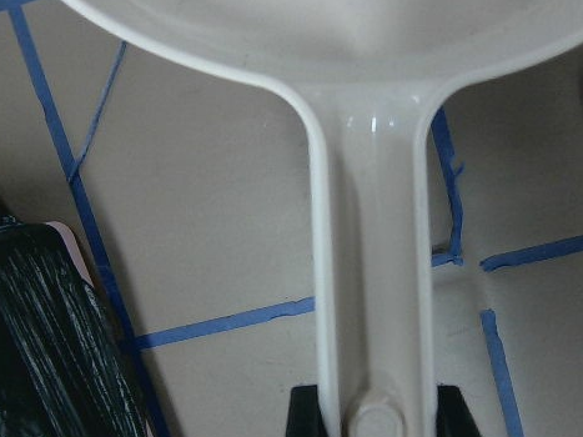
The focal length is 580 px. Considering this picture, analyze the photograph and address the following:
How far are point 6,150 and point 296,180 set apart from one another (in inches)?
7.59

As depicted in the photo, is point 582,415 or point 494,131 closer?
point 494,131

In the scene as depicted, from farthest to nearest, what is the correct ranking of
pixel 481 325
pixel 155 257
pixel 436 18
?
pixel 155 257, pixel 481 325, pixel 436 18

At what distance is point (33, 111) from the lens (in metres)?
0.385

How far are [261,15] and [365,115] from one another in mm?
71

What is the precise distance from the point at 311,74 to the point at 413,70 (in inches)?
1.21

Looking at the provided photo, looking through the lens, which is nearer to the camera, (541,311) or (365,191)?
(365,191)

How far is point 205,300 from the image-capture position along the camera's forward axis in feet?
1.292

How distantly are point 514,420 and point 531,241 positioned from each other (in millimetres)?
122

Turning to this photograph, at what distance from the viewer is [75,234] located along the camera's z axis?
39.9 cm

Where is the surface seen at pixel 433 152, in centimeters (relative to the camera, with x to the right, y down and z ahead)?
(8.8, -4.0, 35.2)

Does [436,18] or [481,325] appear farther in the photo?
[481,325]

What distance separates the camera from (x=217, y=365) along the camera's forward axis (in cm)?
40.2

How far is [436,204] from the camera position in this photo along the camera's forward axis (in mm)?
357

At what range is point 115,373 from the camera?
38.4cm

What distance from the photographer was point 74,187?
15.45 inches

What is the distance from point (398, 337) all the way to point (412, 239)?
0.086 ft

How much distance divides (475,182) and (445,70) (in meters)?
0.202

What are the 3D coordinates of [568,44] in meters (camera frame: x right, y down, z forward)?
(0.076, -0.048, 0.153)

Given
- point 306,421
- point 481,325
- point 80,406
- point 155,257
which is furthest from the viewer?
point 155,257

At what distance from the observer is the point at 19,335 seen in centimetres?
30.9

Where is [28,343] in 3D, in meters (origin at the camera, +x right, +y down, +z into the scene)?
(-0.138, 0.066, 0.313)

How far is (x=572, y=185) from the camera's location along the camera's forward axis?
342mm
